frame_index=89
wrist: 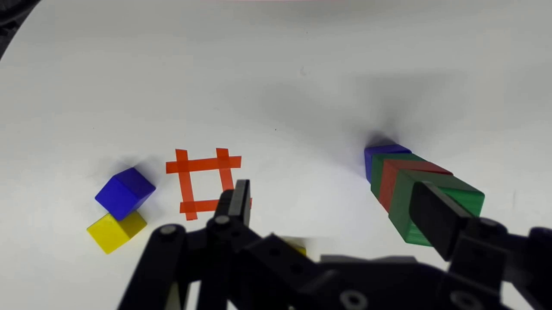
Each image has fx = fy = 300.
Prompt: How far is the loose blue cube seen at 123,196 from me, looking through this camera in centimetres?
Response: 41.6

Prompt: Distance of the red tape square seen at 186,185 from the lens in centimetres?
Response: 45.7

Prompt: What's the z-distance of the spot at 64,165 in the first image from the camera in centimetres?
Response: 47.1

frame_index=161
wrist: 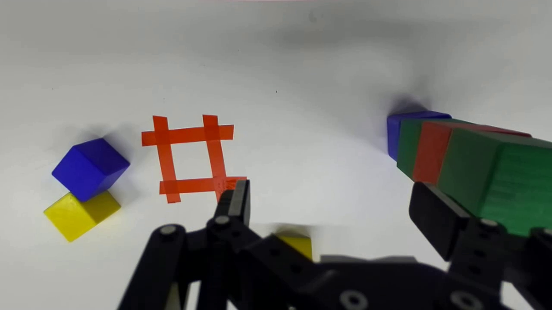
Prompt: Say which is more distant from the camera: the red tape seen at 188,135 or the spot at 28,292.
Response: spot at 28,292

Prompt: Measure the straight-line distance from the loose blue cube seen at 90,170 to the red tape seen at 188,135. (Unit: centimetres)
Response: 11.4

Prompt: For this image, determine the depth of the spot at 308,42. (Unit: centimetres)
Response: 32.6

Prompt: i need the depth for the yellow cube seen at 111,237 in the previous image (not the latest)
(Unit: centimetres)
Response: 43.1

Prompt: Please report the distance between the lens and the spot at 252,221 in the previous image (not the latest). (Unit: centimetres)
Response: 45.9

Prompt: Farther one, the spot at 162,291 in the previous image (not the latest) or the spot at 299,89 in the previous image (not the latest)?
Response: spot at 299,89 in the previous image (not the latest)

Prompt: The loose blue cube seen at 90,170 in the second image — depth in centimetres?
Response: 33.3

